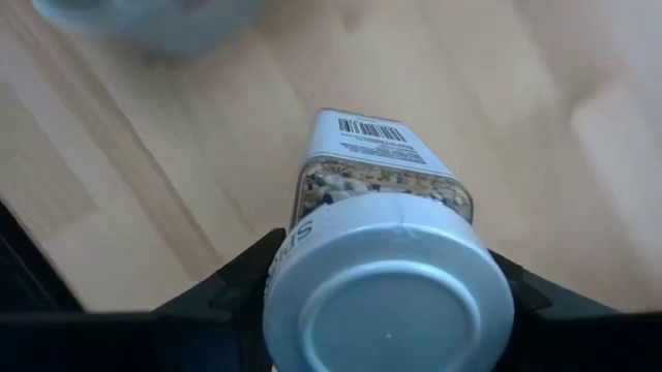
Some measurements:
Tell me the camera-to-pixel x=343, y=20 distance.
20.1 cm

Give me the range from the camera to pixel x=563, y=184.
21.2 cm

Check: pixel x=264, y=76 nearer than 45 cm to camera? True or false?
True

